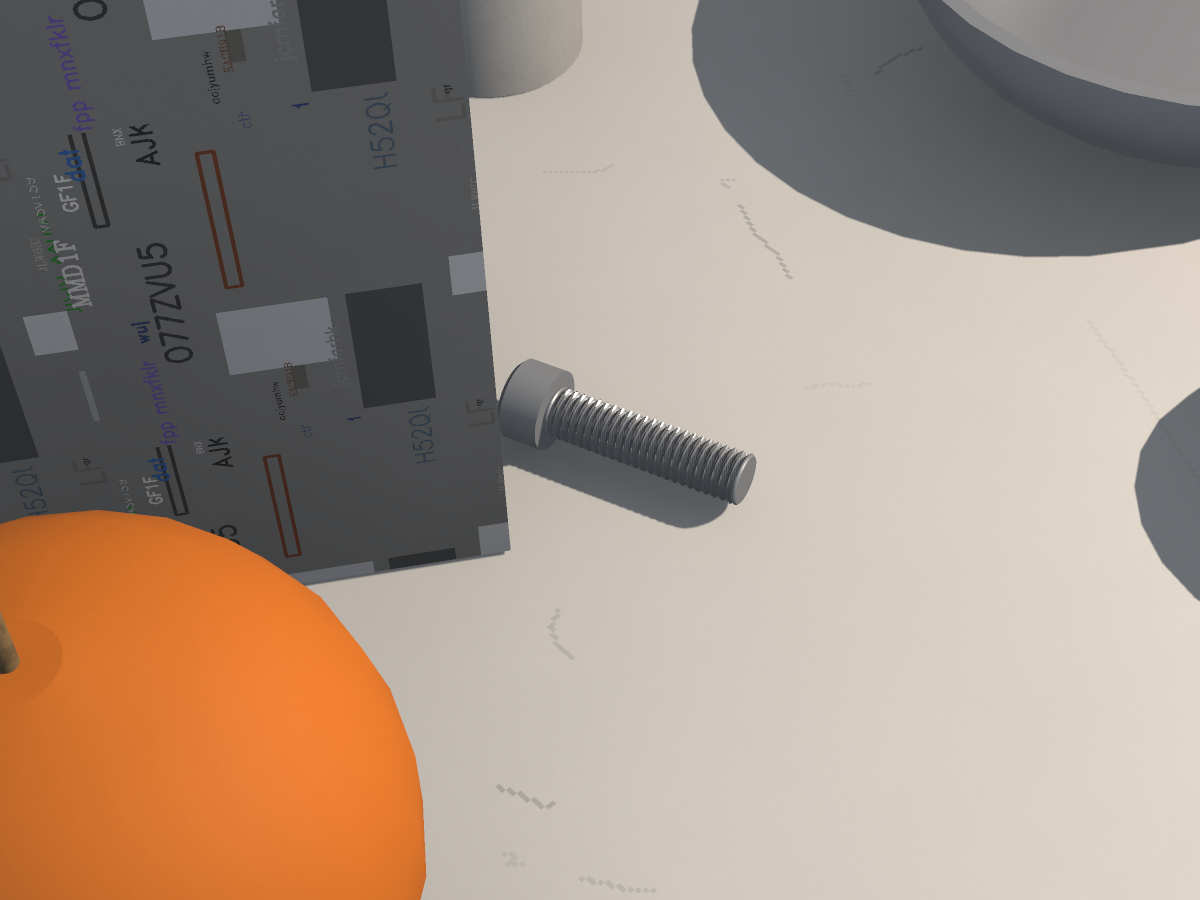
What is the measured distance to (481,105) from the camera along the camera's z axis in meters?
0.357

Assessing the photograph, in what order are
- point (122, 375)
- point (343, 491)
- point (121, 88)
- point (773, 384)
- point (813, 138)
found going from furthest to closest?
point (813, 138) → point (773, 384) → point (343, 491) → point (122, 375) → point (121, 88)

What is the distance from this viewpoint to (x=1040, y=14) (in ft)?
1.196

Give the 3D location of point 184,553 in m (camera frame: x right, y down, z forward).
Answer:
(-0.043, 0.011, 0.209)

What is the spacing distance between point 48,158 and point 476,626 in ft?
0.300

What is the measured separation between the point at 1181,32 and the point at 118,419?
209 mm

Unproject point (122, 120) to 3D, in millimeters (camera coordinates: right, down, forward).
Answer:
(-53, -36, 221)

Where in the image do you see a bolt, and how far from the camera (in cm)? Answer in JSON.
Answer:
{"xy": [616, 433], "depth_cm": 29.1}

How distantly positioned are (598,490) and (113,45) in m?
0.108

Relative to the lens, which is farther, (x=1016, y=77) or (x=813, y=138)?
(x=813, y=138)

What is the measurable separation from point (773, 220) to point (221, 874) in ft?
0.585

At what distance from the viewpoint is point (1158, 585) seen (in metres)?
0.281

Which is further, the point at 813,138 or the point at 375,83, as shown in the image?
the point at 813,138

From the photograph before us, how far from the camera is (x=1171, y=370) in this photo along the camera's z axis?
0.309 m

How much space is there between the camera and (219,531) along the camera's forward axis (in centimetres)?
27.3

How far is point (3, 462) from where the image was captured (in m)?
0.256

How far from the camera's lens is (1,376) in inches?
9.65

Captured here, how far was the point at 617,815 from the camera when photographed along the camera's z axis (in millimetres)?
258
